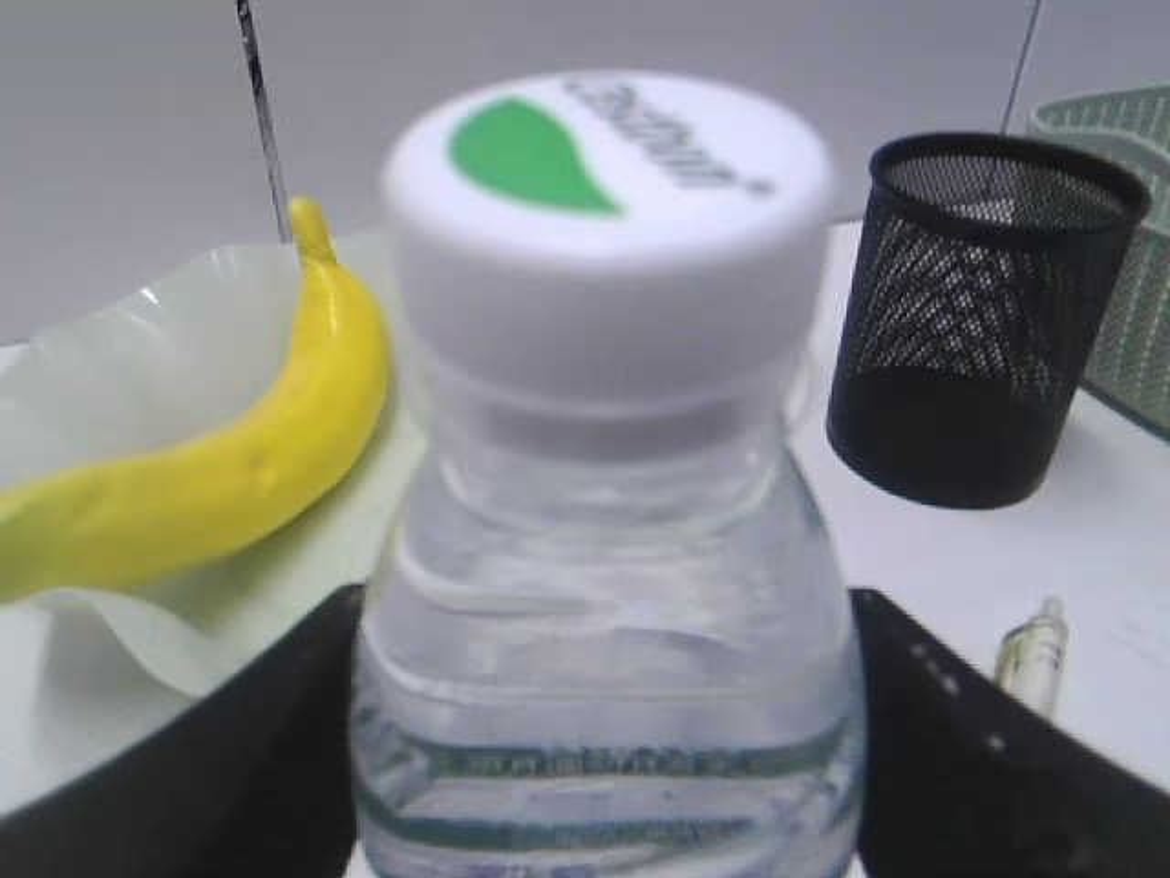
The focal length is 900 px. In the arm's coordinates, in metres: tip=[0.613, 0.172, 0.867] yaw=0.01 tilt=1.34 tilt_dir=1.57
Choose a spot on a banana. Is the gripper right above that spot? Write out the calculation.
Banana: pixel (119, 522)
Going straight down, the gripper lands: below the image
Offset right in the image ≈ -0.113 m
Offset up in the image ≈ 0.083 m
Image right, in the arm's axes = (cos(yaw), sin(yaw)) = (cos(0.01), sin(0.01)) = (1.000, 0.010)
Image up, in the arm's axes = (-sin(yaw), cos(yaw)) = (-0.010, 1.000)
Move = offset right * image right + offset up * image up = -0.113 * (1.000, 0.010) + 0.083 * (-0.010, 1.000) = (-0.114, 0.082) m
New position = tip + move = (0.613, 0.172) + (-0.114, 0.082) = (0.499, 0.254) m
Length of the move = sqrt((-0.114)^2 + 0.082^2) = 0.140 m
Lined up (within 0.02 m)? 0.140 >= 0.02, so no
